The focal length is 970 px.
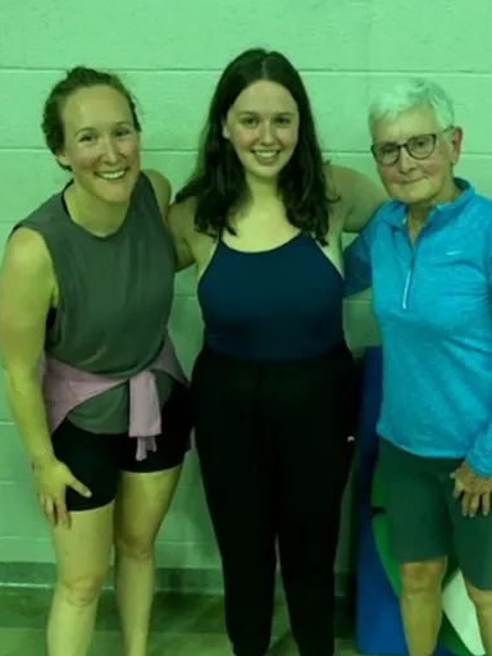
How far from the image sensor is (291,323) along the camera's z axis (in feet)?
5.92

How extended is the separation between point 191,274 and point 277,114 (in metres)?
0.65

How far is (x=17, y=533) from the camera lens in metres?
2.63

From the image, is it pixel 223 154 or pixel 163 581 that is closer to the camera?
pixel 223 154

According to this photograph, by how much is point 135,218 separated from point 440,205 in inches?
22.2

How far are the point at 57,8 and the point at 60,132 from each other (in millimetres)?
508

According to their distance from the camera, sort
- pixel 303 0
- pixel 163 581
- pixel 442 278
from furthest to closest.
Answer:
pixel 163 581, pixel 303 0, pixel 442 278

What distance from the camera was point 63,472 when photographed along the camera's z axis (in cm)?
184

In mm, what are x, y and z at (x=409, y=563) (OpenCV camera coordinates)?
(344, 495, 2016)

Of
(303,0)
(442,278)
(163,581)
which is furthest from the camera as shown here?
(163,581)

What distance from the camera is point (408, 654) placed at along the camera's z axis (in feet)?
7.69

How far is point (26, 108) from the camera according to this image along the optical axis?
218cm

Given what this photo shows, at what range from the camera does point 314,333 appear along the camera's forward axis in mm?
1838

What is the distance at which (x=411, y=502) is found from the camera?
193cm

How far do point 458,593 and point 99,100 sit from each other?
1344 mm

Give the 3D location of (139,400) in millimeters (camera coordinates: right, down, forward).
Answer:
(-205, 139, 1868)

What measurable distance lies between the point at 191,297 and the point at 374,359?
1.53ft

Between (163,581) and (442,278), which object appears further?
(163,581)

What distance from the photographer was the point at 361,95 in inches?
82.0

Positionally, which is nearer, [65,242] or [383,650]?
[65,242]

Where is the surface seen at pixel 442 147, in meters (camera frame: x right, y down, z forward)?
(0.34, -0.31, 1.68)

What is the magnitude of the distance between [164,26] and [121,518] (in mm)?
1052

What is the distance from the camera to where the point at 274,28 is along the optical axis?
206 cm
